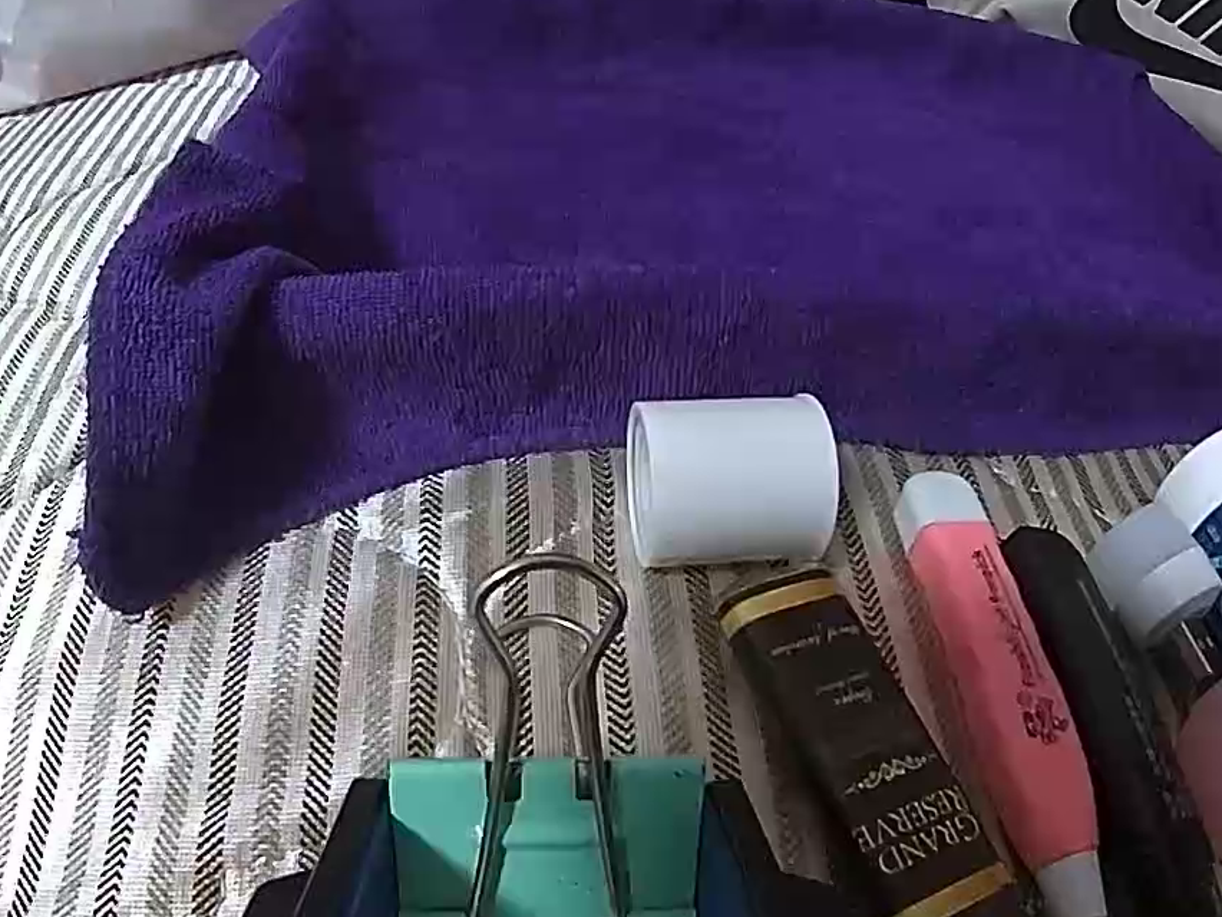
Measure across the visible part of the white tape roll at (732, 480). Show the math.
Physical span ≈ 2.7 cm
Edge pixels: (730, 397), (736, 562)
Apparent span = √((736 − 730)² + (562 − 397)²) = 165 px
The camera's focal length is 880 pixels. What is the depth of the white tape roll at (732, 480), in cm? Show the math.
Distance from the camera = focal length × physical span ÷ apparent span = 880 × 2.7 ÷ 165 = 14.4 cm
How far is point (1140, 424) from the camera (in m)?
0.170
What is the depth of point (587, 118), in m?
0.247
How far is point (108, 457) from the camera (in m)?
0.119
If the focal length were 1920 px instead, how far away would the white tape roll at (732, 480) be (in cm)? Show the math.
Distance from the camera = focal length × physical span ÷ apparent span = 1920 × 2.7 ÷ 165 = 31.4 cm
